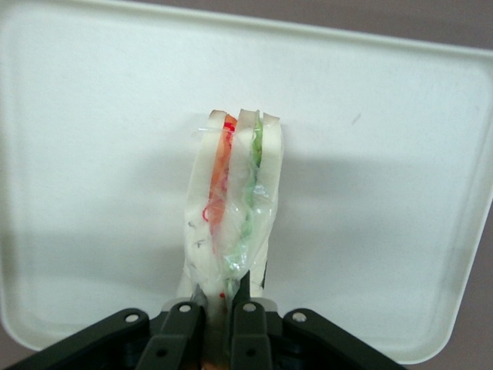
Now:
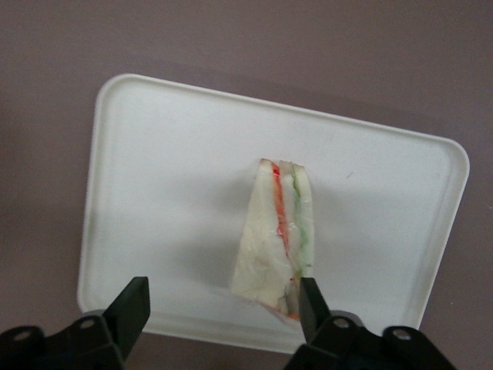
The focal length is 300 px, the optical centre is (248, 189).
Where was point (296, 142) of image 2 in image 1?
[278, 78]
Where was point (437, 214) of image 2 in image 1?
[477, 163]
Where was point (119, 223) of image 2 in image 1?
[45, 215]
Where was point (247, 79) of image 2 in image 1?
out of view
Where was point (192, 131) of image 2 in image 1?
[127, 73]
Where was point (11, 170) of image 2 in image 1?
out of view
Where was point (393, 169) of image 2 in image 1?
[415, 106]
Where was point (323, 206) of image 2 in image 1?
[322, 165]
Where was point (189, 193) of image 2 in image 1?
[135, 164]
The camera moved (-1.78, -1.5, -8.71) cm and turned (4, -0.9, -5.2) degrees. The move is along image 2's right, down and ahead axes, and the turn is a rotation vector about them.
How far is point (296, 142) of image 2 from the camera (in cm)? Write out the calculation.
Match in image 1: (278, 78)
Lens distortion: small
With the camera's turn undone = (278, 78) rotated by (-4, 0.9, 5.2) degrees = (291, 104)
Disparity in y = 104 − 142 = -38 px
Pixels from centre = 104 − 189 = -85 px
Depth = (focal length × move down − pixels from centre × move ahead) / disparity = (300 × (-1.5) − (-85) × (-8.71)) / (-38) = (-450 − 740.35) / (-38) = -1190.35 / (-38) = 31.3 cm
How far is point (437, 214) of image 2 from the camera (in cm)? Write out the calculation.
Match in image 1: (477, 163)
Lens distortion: small
With the camera's turn undone = (477, 163) rotated by (-4, 0.9, 5.2) degrees = (485, 205)
Disparity in x = 485 − 437 = 48 px
Pixels from centre = 485 − 248 = 237 px
Depth = (focal length × move right − pixels from centre × move ahead) / disparity = (300 × (-1.78) − 237 × (-8.71)) / 48 = (-534 − (-2064.27)) / 48 = 1530.27 / 48 = 31.9 cm
